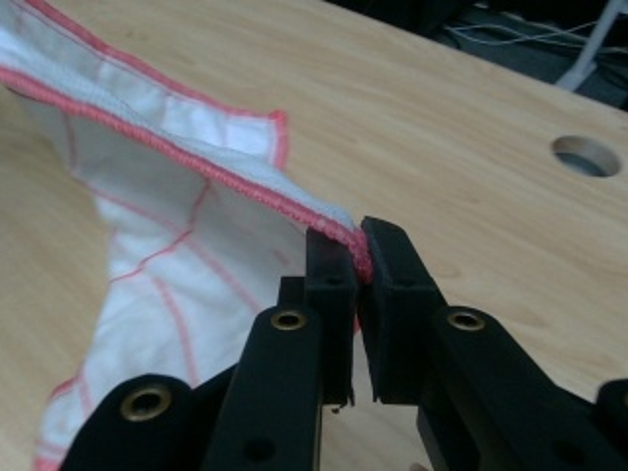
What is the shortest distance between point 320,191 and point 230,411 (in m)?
0.237

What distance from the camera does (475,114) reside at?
1.154ft

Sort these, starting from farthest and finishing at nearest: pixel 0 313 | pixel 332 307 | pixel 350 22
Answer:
pixel 350 22
pixel 0 313
pixel 332 307

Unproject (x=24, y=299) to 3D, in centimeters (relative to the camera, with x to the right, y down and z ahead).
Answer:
(-15.3, 3.4, 22.2)

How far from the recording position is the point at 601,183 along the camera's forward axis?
0.990 ft

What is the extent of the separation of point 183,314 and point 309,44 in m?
0.316

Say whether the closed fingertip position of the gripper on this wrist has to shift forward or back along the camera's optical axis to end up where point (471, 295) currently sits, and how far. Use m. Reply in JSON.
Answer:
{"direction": "forward", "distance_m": 0.123}

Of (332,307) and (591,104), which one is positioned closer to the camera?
(332,307)

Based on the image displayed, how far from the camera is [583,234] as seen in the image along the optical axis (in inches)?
10.61

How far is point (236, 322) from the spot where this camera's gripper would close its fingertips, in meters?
0.114

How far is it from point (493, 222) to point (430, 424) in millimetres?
223

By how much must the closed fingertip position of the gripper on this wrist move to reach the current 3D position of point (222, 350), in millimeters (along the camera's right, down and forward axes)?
(-51, 48, 90)

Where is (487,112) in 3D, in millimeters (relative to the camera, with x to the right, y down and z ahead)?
(144, -102, 355)

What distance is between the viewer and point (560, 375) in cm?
20.7

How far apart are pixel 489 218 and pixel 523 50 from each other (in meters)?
1.768

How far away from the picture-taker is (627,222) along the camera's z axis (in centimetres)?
27.8

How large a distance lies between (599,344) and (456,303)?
74mm

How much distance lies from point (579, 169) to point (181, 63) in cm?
34.5

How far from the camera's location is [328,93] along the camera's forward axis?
0.365 meters

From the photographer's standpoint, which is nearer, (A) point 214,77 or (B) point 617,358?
(B) point 617,358

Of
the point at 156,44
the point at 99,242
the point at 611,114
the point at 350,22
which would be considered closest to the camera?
the point at 99,242

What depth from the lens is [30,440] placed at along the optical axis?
0.178 meters

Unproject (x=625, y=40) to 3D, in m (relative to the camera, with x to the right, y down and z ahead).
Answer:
(1.232, -0.775, 1.692)

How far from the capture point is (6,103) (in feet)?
1.105

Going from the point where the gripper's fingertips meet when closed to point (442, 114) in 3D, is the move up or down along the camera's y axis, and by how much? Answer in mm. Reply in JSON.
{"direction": "up", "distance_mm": 105}

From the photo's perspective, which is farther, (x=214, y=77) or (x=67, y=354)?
(x=214, y=77)

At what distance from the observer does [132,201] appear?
0.825 feet
